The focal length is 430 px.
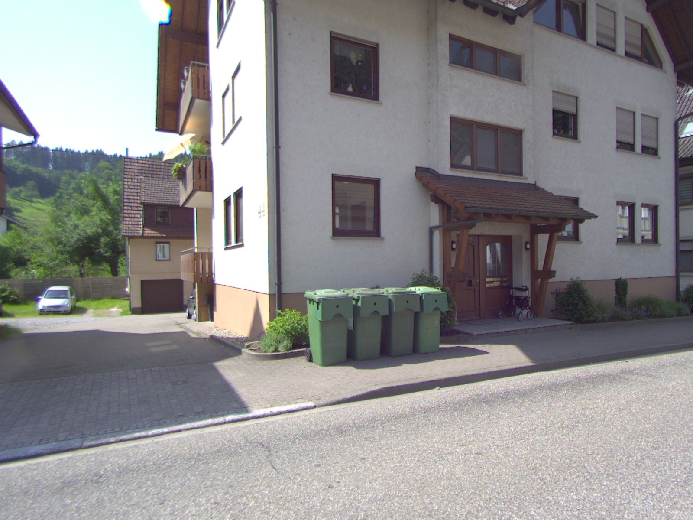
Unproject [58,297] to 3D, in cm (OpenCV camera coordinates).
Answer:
(-1921, 242, 2926)

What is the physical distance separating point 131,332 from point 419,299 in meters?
9.33

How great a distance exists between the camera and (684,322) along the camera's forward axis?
10879 mm

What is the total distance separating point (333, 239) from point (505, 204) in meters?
3.60

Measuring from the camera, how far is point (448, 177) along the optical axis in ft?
31.5

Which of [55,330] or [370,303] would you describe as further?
[55,330]

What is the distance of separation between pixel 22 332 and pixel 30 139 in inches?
230

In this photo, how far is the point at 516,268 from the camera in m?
10.8

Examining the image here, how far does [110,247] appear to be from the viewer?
40.8 metres

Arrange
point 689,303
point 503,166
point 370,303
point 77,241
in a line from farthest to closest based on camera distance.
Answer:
point 77,241 > point 689,303 > point 503,166 > point 370,303

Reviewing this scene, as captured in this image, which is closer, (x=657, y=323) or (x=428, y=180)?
(x=428, y=180)

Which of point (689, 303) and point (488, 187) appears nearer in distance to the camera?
point (488, 187)

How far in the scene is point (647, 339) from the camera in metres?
8.41

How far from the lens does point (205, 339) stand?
9606mm

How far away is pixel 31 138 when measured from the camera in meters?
13.8

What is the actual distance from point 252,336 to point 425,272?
12.7ft

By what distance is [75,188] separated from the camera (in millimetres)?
41095

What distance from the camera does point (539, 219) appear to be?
9876 mm

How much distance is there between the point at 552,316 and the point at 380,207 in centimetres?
486

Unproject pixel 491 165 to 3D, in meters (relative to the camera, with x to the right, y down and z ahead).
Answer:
(3.62, -2.25, 10.47)

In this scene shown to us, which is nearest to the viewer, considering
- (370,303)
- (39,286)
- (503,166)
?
(370,303)

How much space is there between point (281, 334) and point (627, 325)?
27.5 feet

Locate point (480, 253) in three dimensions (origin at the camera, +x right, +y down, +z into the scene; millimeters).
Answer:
(3378, -168, 10591)
